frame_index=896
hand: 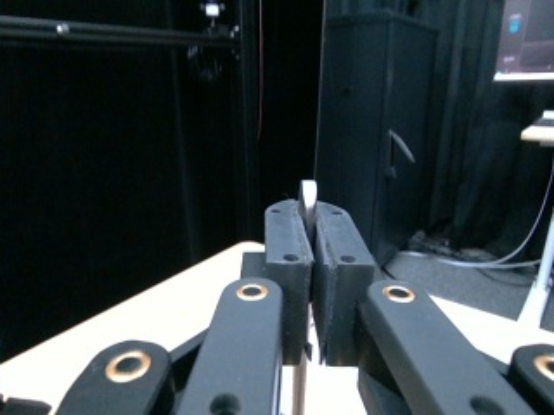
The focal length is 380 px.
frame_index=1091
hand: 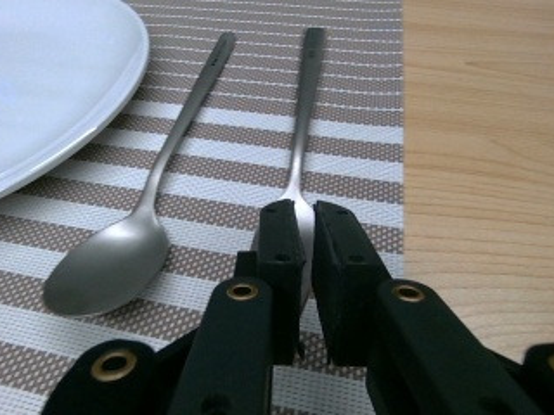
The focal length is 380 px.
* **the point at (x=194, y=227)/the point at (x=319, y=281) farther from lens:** the point at (x=194, y=227)
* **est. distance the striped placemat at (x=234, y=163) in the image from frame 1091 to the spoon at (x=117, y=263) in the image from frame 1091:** 0.06 m
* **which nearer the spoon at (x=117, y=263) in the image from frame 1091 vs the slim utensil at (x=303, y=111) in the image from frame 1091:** the spoon
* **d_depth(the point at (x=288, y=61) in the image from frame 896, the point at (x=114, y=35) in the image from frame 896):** 0.35 m
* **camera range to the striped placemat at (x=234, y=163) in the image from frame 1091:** 0.16 m
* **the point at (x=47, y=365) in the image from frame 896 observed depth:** 0.42 m
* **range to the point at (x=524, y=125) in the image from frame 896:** 1.74 m
